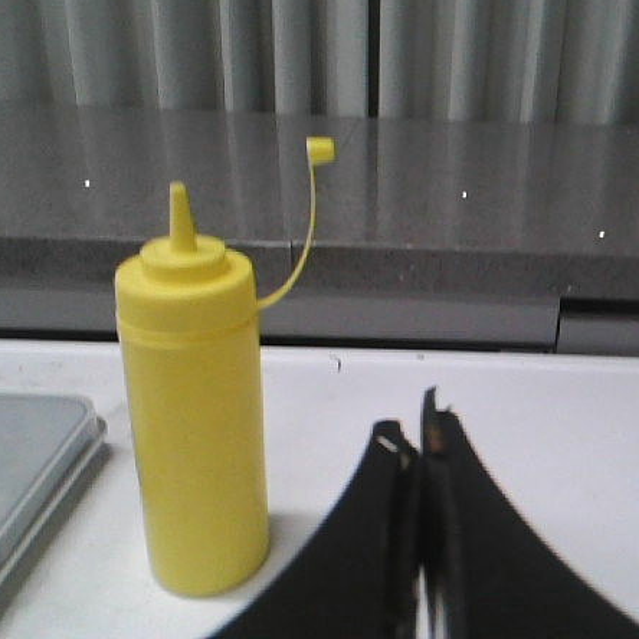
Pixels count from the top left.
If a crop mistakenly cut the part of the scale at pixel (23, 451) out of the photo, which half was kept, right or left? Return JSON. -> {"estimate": "right"}
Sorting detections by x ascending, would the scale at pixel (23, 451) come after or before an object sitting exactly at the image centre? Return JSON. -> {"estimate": "before"}
